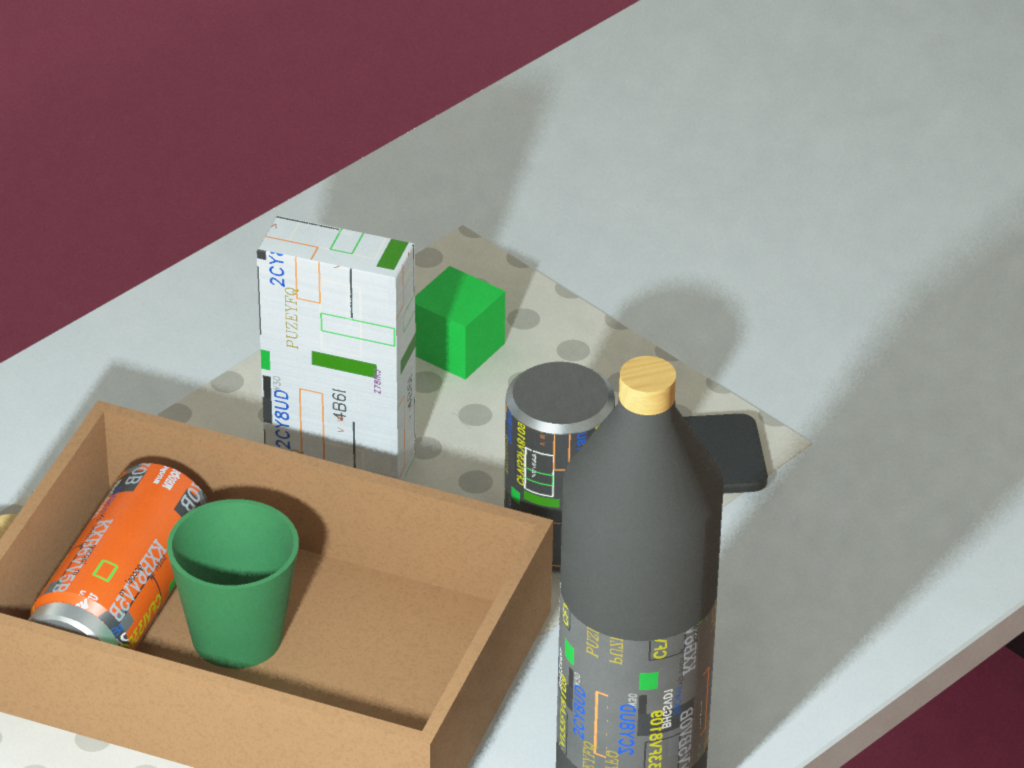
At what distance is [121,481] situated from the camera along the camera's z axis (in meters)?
2.446

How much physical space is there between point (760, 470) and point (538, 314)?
0.214m

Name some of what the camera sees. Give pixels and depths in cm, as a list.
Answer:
- jar (121, 559): 238.5 cm
- block (459, 322): 258.7 cm

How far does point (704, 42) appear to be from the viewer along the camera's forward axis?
2.902 m

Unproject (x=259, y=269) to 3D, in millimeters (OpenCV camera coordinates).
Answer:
(-154, -70, 2446)

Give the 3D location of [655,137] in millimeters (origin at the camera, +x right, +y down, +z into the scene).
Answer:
(101, -173, 2816)

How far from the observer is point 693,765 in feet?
7.544

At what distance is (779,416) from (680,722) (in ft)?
1.236

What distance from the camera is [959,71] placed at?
9.445 ft

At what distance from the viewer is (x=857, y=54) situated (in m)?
2.893

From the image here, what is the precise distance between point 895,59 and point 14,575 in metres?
0.832

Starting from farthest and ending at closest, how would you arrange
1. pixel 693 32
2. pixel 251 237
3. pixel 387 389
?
pixel 693 32, pixel 251 237, pixel 387 389

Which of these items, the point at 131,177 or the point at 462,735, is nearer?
the point at 462,735

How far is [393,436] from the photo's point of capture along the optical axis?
250.0cm

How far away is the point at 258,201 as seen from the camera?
409.3cm

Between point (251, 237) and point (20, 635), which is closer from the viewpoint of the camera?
point (20, 635)

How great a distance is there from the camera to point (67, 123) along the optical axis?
4189 millimetres

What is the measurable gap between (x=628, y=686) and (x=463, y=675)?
114 mm
